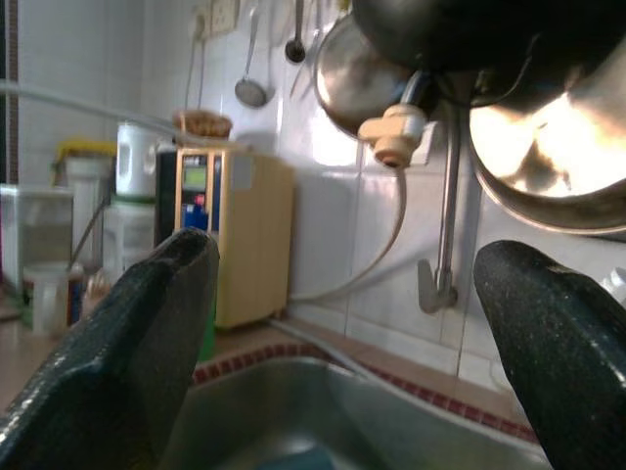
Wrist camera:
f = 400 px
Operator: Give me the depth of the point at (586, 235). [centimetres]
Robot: Around 43.9 centimetres.
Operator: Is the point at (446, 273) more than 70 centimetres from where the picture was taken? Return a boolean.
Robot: false
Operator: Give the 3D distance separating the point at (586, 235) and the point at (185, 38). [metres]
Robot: Roughly 0.947 metres in a straight line.
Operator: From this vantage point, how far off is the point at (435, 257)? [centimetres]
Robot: I'd say 55.5 centimetres.
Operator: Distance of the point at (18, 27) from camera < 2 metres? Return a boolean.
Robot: true
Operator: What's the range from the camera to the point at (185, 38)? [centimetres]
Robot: It's roughly 96.4 centimetres from the lens.
